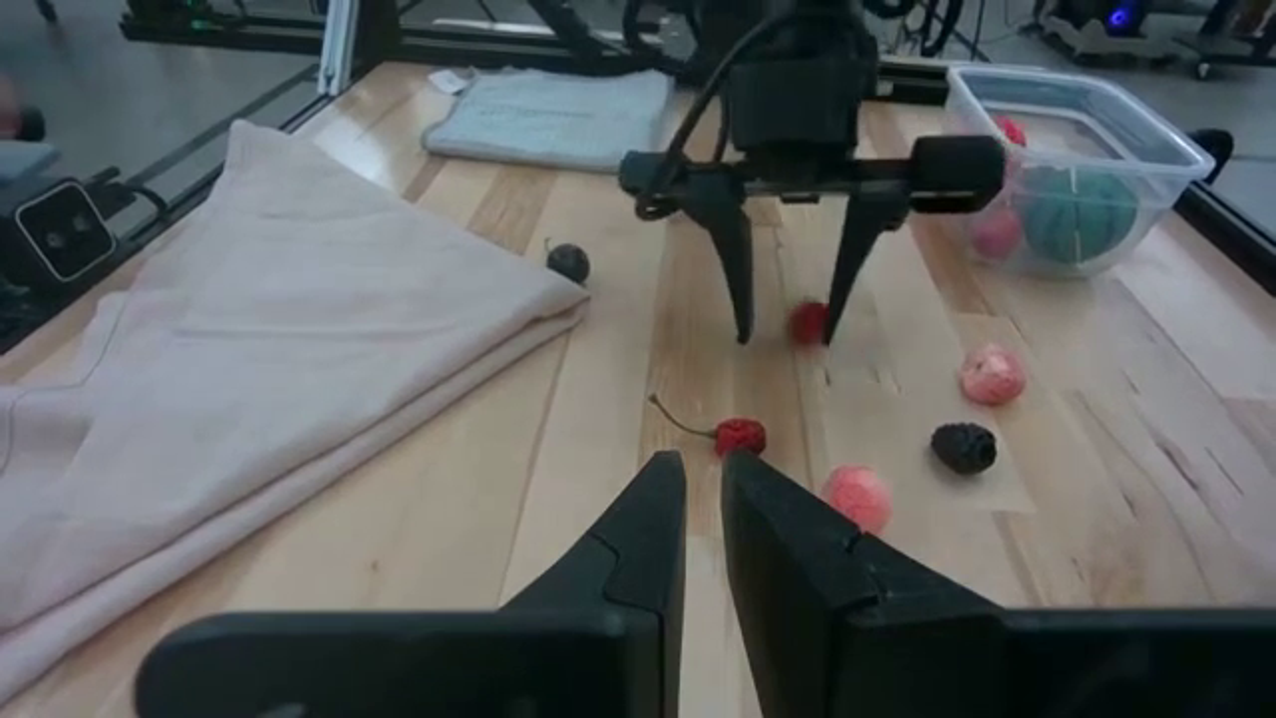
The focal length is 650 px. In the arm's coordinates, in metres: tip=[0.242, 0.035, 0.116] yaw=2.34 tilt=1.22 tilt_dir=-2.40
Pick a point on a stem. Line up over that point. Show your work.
Stem: at (652, 397)
Where the gripper would land: below the picture
Error right in the picture ≈ 0.006 m
Error up in the picture ≈ 0.157 m
Picture right, in the arm's axes = (cos(yaw), sin(yaw)) = (cos(2.34), sin(2.34)) = (-0.696, 0.718)
Picture up, in the arm's axes = (-sin(yaw), cos(yaw)) = (-0.718, -0.696)
Move = error right × picture right + error up × picture up = 0.006 × (-0.696, 0.718) + 0.157 × (-0.718, -0.696) = (-0.117, -0.105) m
New position = tip + move = (0.242, 0.035) + (-0.117, -0.105) = (0.125, -0.070) m
Distance to move = √((-0.117)² + (-0.105)²) = 0.157 m
Lined up to begin with (within 0.02 m)? 0.157 ≥ 0.02, so no
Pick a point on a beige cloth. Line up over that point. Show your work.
Beige cloth: at (325, 312)
Where the gripper would land: below the picture
Error right in the picture ≈ -0.168 m
Error up in the picture ≈ 0.206 m
Picture right, in the arm's axes = (cos(yaw), sin(yaw)) = (cos(2.34), sin(2.34)) = (-0.696, 0.718)
Picture up, in the arm's axes = (-sin(yaw), cos(yaw)) = (-0.718, -0.696)
Move = error right × picture right + error up × picture up = -0.168 × (-0.696, 0.718) + 0.206 × (-0.718, -0.696) = (-0.031, -0.264) m
New position = tip + move = (0.242, 0.035) + (-0.031, -0.264) = (0.211, -0.229) m
Distance to move = √((-0.031)² + (-0.264)²) = 0.266 m
Lined up to begin with (within 0.02 m)? 0.266 ≥ 0.02, so no
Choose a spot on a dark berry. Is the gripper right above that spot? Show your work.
Dark berry: at (963, 441)
Where the gripper would land: below the picture
Error right in the picture ≈ 0.141 m
Error up in the picture ≈ 0.123 m
Picture right, in the arm's axes = (cos(yaw), sin(yaw)) = (cos(2.34), sin(2.34)) = (-0.696, 0.718)
Picture up, in the arm's axes = (-sin(yaw), cos(yaw)) = (-0.718, -0.696)
Move = error right × picture right + error up × picture up = 0.141 × (-0.696, 0.718) + 0.123 × (-0.718, -0.696) = (-0.186, 0.016) m
New position = tip + move = (0.242, 0.035) + (-0.186, 0.016) = (0.056, 0.051) m
Distance to move = √((-0.186)² + 0.016²) = 0.187 m
Lined up (within 0.02 m)? 0.187 ≥ 0.02, so no
